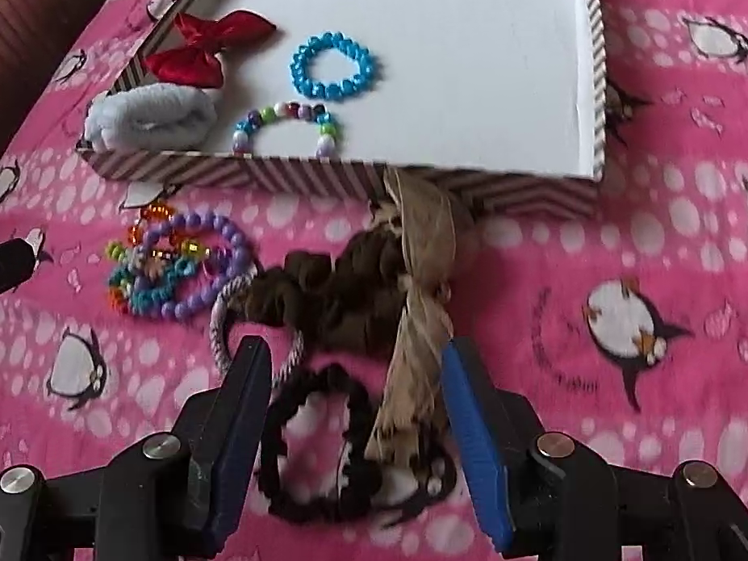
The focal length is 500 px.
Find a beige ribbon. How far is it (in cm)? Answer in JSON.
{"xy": [426, 218], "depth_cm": 20.6}
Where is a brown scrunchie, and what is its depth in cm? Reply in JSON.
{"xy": [345, 306], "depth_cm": 21.7}
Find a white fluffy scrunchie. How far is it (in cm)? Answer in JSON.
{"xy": [162, 116], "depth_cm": 29.2}
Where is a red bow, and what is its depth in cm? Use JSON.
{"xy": [189, 65], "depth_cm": 32.2}
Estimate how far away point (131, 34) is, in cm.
44.1
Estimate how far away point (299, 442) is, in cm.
20.4
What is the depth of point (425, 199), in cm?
21.0
